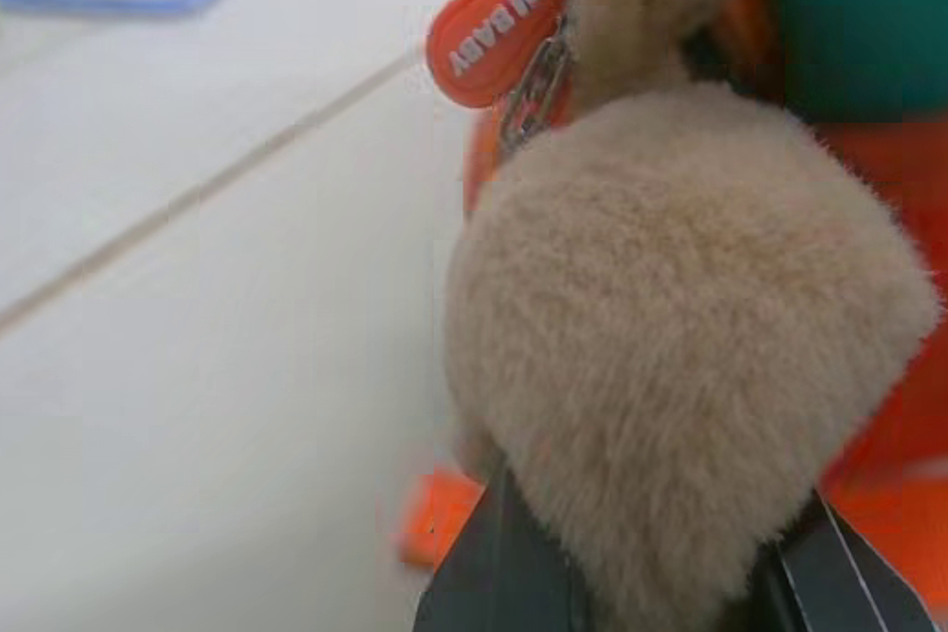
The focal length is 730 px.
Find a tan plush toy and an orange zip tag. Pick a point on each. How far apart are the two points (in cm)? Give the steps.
Tan plush toy: at (678, 387), depth ≈ 6.3 cm
Orange zip tag: at (498, 30), depth ≈ 10.1 cm
Offset across the image ≈ 5.4 cm
Depth offset = 10.1 - 6.3 = 3.8 cm
Straight-line distance = √(offset across the image² + depth offset²) = √(5.4² + 3.8²) = 6.6 cm
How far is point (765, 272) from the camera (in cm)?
6.5
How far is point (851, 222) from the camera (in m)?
0.067
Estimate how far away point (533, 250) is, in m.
0.070
